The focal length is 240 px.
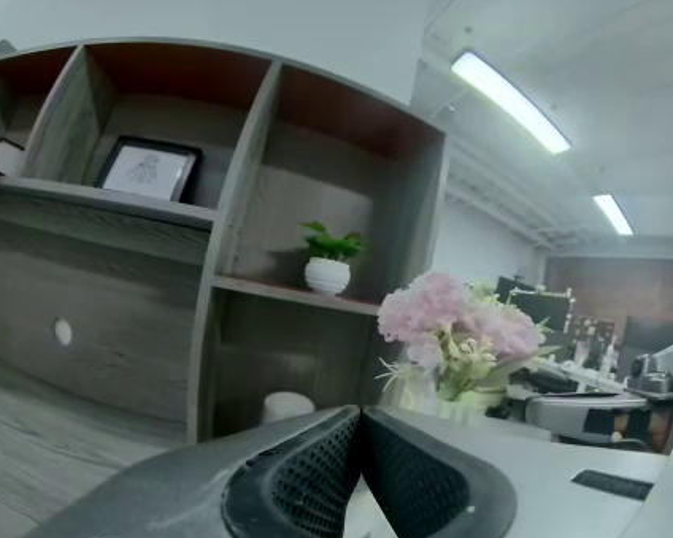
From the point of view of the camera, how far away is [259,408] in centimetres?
37.9

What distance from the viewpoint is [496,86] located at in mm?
1231

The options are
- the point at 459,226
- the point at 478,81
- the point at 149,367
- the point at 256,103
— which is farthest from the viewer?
the point at 459,226

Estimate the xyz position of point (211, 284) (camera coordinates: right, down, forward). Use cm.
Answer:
(-13.5, 1.6, 24.6)

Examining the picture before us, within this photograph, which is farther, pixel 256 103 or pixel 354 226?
pixel 354 226

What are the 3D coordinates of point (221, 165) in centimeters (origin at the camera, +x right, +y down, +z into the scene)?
(-19.4, -17.5, 37.4)

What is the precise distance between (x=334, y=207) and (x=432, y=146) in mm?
194

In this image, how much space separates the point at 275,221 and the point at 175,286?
196 mm

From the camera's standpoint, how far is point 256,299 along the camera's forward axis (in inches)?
15.06

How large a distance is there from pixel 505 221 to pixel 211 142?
14.330 feet

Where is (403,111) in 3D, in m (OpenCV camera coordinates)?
(0.094, -0.230, 0.310)

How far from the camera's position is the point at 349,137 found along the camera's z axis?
1.328 ft

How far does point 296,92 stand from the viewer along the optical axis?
0.316m

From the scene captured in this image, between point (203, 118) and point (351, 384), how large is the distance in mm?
556

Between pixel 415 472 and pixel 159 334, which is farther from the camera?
pixel 159 334

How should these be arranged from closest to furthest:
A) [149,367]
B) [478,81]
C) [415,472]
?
[415,472] < [149,367] < [478,81]

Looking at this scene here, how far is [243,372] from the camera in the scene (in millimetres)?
374

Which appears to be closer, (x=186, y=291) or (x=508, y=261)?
(x=186, y=291)

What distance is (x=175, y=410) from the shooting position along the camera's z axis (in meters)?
0.343

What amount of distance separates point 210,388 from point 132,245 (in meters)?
0.263

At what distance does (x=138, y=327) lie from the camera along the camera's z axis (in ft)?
1.099

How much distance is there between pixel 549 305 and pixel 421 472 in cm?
247.3

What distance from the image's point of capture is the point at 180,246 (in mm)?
351
